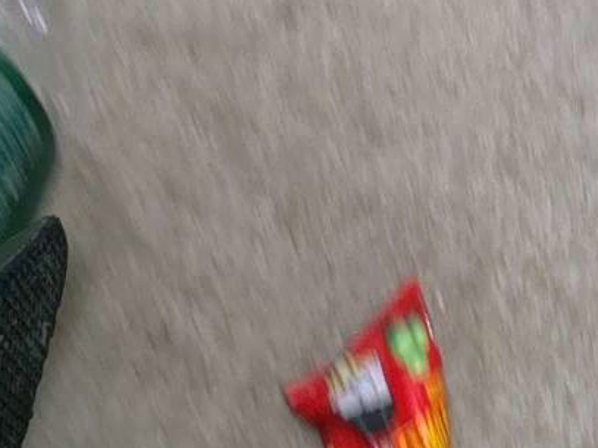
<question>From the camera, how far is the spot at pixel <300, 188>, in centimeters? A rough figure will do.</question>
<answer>Maybe 25 centimeters.</answer>
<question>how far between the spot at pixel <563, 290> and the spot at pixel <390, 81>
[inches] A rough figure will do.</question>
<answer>Estimated: 4 inches.</answer>
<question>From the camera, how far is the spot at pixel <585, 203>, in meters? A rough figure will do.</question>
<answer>The depth is 0.29 meters.</answer>
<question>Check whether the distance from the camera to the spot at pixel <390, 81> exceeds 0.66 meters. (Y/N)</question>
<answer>N</answer>
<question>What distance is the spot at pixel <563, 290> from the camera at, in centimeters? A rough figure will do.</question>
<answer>That's 27 centimeters.</answer>
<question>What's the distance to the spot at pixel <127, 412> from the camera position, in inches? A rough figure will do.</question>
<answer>About 8 inches from the camera.</answer>
